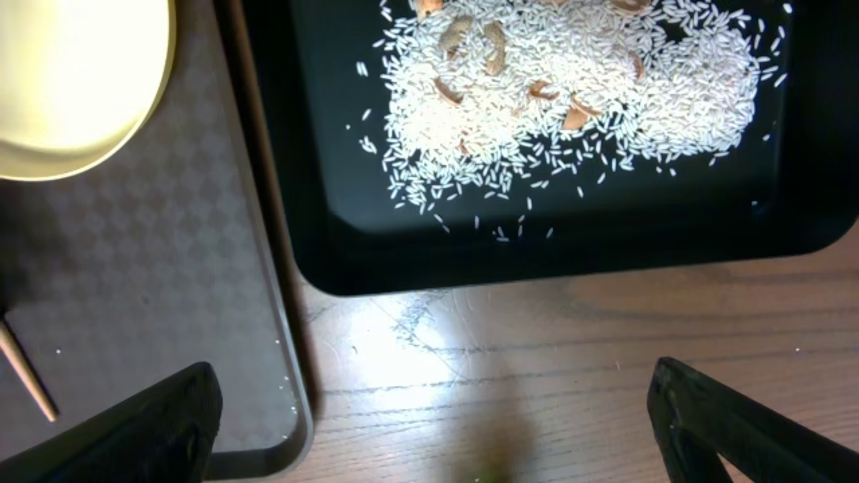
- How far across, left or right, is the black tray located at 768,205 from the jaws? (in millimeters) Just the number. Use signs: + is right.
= +188
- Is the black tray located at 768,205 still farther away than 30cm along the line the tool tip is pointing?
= no
